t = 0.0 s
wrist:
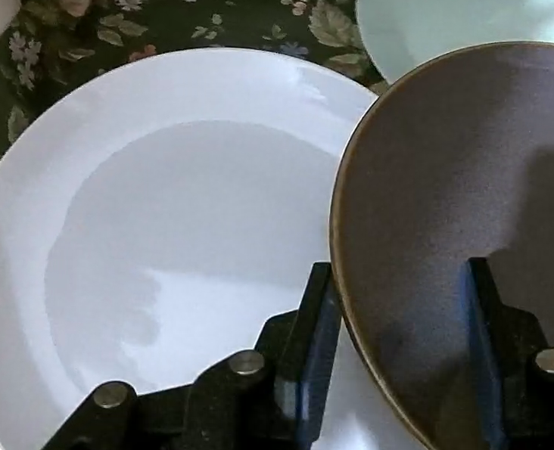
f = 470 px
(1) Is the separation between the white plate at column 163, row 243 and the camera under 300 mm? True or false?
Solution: True
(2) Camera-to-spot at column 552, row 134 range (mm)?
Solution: 142
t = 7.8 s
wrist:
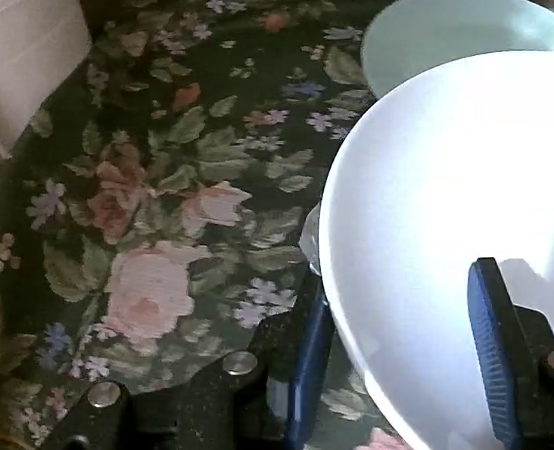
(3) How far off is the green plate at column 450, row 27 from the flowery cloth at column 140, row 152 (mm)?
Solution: 236
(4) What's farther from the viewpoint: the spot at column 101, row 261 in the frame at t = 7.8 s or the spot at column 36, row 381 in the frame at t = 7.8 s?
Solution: spot at column 101, row 261 in the frame at t = 7.8 s
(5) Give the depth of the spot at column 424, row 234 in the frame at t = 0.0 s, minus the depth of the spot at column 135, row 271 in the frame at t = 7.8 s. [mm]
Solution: -98
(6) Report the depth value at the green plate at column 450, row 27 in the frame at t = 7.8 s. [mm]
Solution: 302
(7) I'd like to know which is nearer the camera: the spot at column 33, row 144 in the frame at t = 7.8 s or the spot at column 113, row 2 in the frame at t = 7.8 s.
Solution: spot at column 33, row 144 in the frame at t = 7.8 s
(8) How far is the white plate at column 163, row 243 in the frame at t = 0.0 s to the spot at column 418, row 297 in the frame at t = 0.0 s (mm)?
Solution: 102
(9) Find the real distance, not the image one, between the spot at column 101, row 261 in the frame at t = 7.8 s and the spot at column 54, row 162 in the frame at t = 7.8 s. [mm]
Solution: 60
